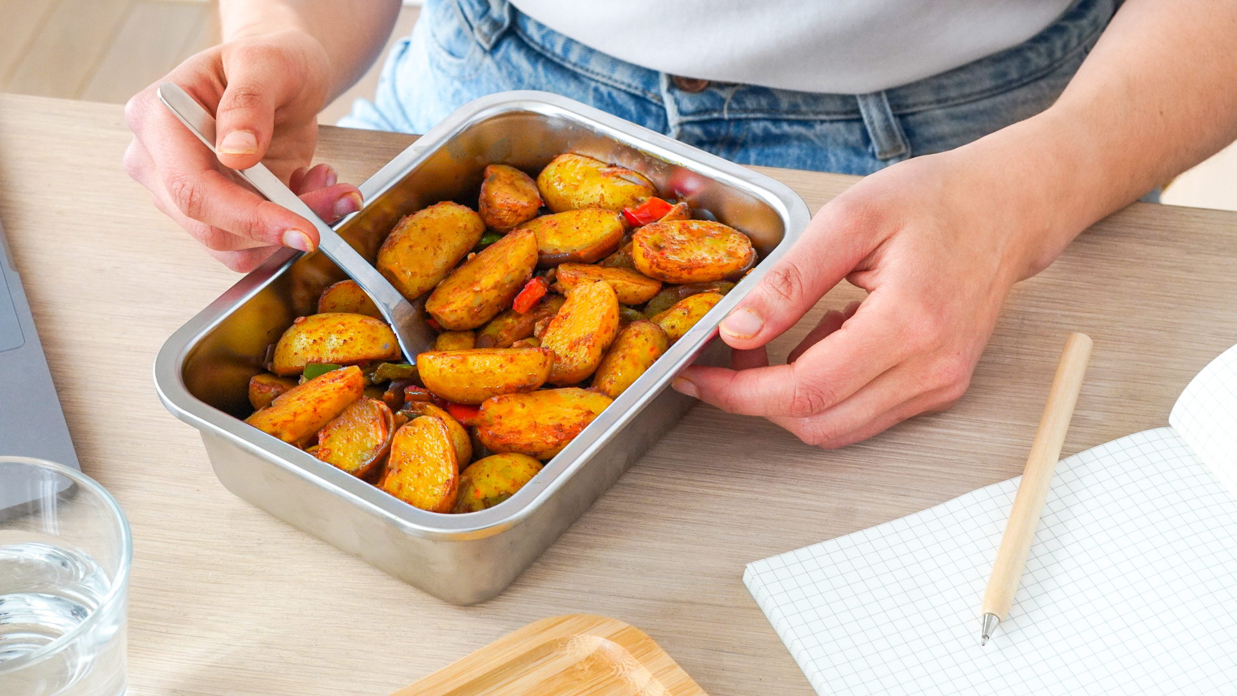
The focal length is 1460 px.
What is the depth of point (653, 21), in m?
0.680
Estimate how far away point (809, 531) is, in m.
0.523
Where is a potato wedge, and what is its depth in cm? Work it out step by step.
Location: (537, 420)
Edge pixels: (477, 432), (609, 404)
Size in the image = √((609 − 477)² + (432 − 404)²) = 135 px
Physical size ≈ 4.7 cm
Distance from the camera = focal length × physical size / size in the image = 1460 × 4.7 / 135 = 50.8 cm
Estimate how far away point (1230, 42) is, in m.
0.633
